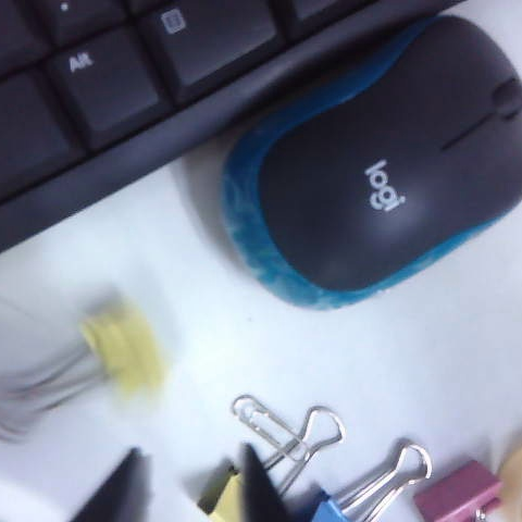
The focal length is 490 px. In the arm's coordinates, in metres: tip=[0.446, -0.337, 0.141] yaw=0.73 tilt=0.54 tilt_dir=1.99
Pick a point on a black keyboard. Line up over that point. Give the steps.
Black keyboard: pixel (16, 141)
Spot straight below the gripper: (180, 393)
Error right in the image ≈ -0.039 m
Error up in the image ≈ 0.063 m
Image right, in the arm's axes = (cos(yaw), sin(yaw)) = (cos(0.73), sin(0.73)) = (0.745, 0.667)
Image up, in the arm's axes = (-sin(yaw), cos(yaw)) = (-0.667, 0.745)
Move = error right · image right + error up · image up = -0.039 · (0.745, 0.667) + 0.063 · (-0.667, 0.745) = (-0.071, 0.021) m
Goal = tip + move = (0.446, -0.337) + (-0.071, 0.021) = (0.375, -0.316) m
Length of the move = √((-0.071)² + 0.021²) = 0.074 m
Already lined up (within 0.02 m)? 0.074 ≥ 0.02, so no
